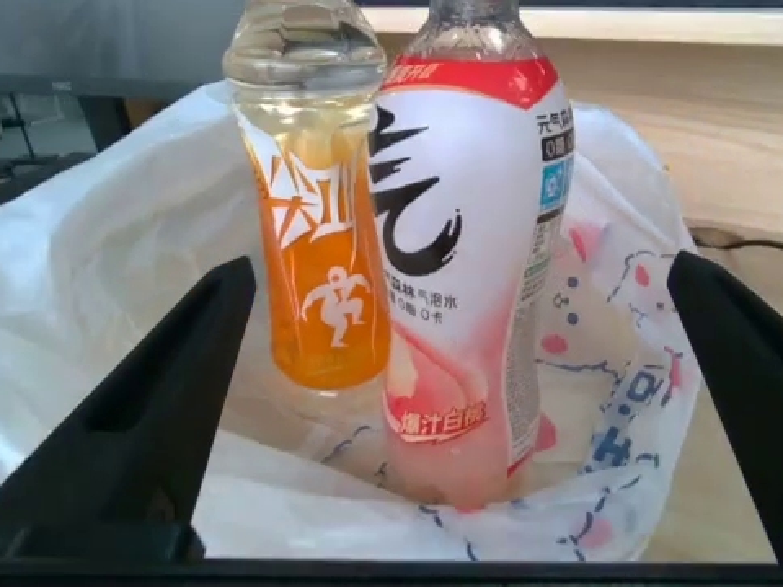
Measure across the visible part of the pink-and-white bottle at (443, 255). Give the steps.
Actual span ≈ 5.2 cm
Endpoints: (385, 255), (552, 255)
Span in the image = 552 - 385 = 167 px
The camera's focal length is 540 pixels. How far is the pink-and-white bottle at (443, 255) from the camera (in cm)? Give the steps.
Distance = focal length · actual span / span in the image = 540 · 5.2 / 167 = 16.8 cm
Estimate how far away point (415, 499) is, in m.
0.217
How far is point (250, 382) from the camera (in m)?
0.277
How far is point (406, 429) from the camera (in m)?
0.204
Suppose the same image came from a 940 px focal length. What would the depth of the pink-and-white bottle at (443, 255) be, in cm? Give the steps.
Distance = focal length · actual span / span in the image = 940 · 5.2 / 167 = 29.3 cm
